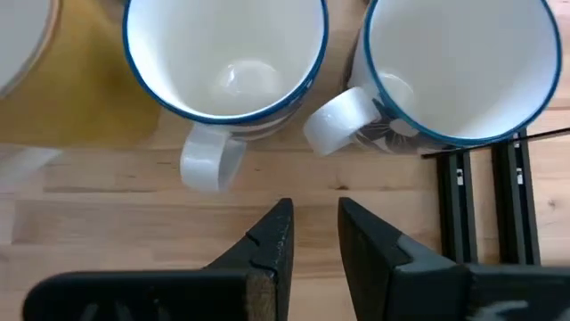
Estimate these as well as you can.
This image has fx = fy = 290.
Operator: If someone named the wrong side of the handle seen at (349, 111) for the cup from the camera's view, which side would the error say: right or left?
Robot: right
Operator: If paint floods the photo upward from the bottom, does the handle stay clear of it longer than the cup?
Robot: no
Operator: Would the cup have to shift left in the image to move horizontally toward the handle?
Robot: no
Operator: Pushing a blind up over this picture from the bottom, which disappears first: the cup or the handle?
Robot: the handle
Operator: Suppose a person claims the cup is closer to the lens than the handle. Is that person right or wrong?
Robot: wrong
